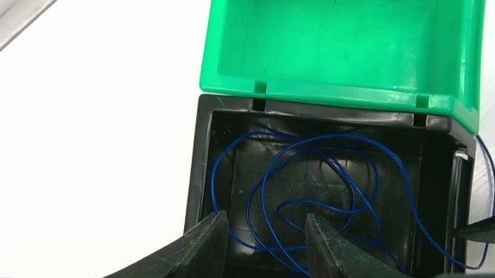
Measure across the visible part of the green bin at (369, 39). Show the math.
Actual span ≈ 17.5 cm
Opposite edges: (206, 36), (481, 51)
Span in the image = √((481 - 206)² + (51 - 36)²) = 275 px
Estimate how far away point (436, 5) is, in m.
0.250
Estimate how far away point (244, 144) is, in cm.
26.2
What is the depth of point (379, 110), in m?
0.188
